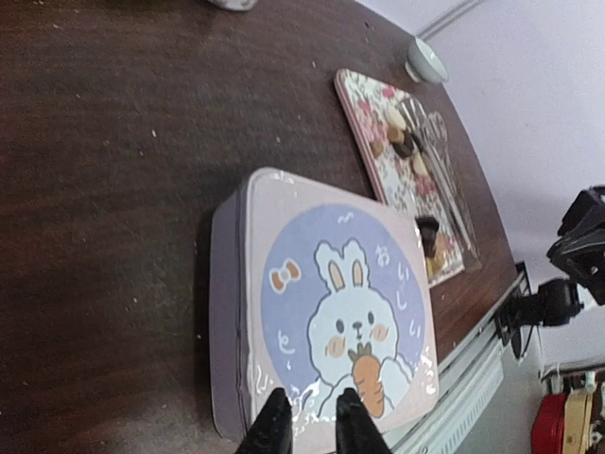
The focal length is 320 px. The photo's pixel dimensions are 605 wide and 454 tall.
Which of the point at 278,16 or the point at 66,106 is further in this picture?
the point at 278,16

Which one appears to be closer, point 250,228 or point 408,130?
point 250,228

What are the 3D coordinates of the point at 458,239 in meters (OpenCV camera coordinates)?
(0.209, 0.004, 0.417)

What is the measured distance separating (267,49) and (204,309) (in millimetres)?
299

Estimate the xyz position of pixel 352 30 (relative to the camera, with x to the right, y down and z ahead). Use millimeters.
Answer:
(76, -377, 497)

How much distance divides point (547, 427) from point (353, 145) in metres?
0.740

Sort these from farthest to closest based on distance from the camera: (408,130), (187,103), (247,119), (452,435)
(408,130), (452,435), (247,119), (187,103)

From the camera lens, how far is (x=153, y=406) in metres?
0.164

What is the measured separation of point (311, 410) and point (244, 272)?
9.1 centimetres

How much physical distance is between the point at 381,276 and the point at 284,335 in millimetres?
103

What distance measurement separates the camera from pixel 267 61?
0.325 metres

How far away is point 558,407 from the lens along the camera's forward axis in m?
0.528

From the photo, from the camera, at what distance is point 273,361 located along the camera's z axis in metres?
0.166

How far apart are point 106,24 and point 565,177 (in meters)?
0.899

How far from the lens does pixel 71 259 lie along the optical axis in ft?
0.522

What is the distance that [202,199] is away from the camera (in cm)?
23.0

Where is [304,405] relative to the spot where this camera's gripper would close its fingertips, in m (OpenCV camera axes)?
(-0.004, 0.046, 0.075)

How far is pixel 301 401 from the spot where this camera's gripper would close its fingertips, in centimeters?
8.6

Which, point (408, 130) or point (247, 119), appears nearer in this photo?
point (247, 119)

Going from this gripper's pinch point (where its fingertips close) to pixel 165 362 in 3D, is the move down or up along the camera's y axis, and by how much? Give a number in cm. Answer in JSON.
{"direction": "down", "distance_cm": 2.8}

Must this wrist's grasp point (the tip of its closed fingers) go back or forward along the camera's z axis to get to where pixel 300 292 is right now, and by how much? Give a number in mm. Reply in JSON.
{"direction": "forward", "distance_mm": 101}

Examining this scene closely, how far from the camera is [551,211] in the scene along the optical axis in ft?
2.076

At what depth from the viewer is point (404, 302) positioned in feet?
0.836

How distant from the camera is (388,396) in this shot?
0.693ft

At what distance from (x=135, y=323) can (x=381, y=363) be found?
17.3 cm

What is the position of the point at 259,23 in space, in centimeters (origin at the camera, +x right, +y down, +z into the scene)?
(-6.5, -27.1, 34.0)

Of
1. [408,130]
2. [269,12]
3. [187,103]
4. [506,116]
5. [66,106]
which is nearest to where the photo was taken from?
[66,106]
